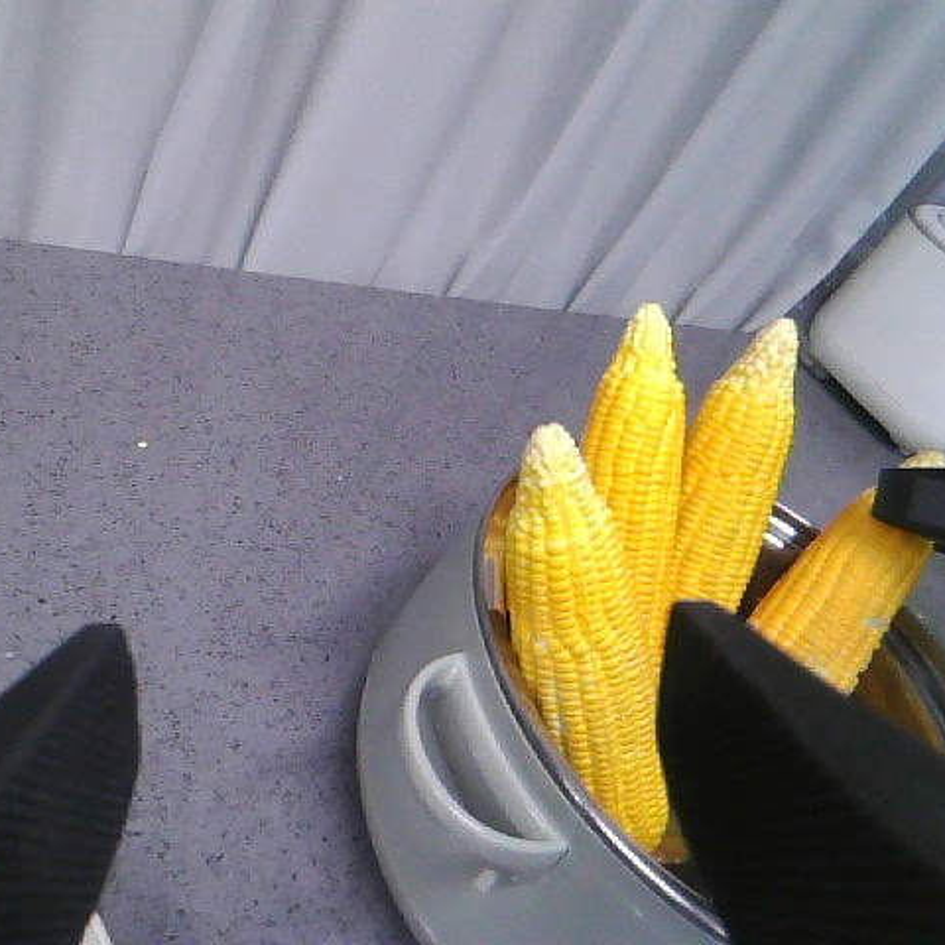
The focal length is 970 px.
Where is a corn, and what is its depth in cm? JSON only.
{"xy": [569, 609], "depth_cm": 32.3}
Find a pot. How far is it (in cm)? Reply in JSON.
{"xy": [491, 837], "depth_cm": 29.2}
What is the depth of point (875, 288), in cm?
89.5
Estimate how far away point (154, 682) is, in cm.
42.8
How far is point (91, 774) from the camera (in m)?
0.103
